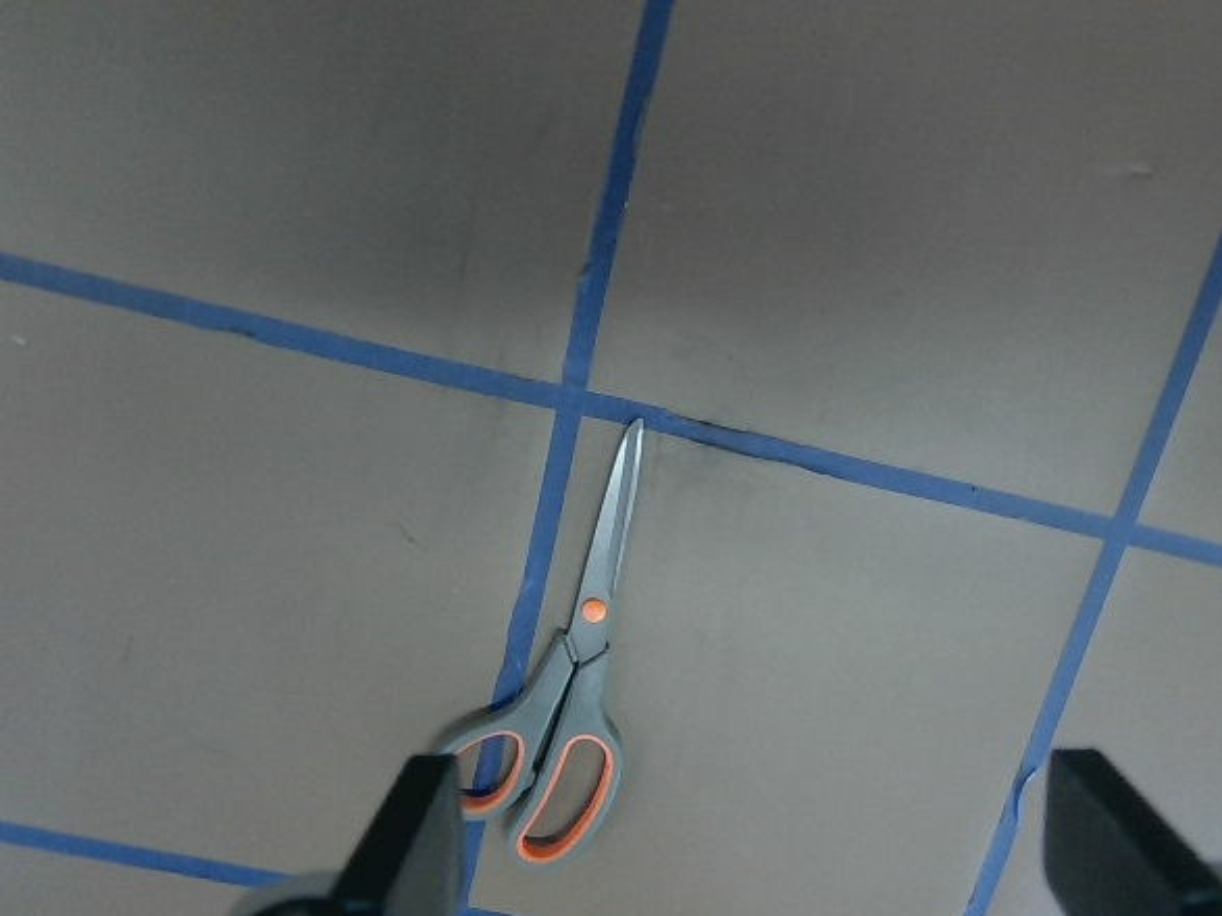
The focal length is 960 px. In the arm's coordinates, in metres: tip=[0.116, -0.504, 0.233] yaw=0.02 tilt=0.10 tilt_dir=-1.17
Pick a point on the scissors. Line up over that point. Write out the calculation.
Scissors: at (556, 717)
Where the gripper would land: (680, 527)
Error right in the image ≈ -0.053 m
Error up in the image ≈ -0.082 m
Image right, in the arm's axes = (cos(yaw), sin(yaw)) = (cos(0.02), sin(0.02)) = (1.000, 0.020)
Image up, in the arm's axes = (-sin(yaw), cos(yaw)) = (-0.020, 1.000)
Move = error right × image right + error up × image up = -0.053 × (1.000, 0.020) + (-0.082) × (-0.020, 1.000) = (-0.051, -0.083) m
Goal = tip + move = (0.116, -0.504) + (-0.051, -0.083) = (0.065, -0.587) m
Distance to move = √((-0.051)² + (-0.083)²) = 0.097 m
Lined up to begin with (within 0.02 m)? 0.097 ≥ 0.02, so no
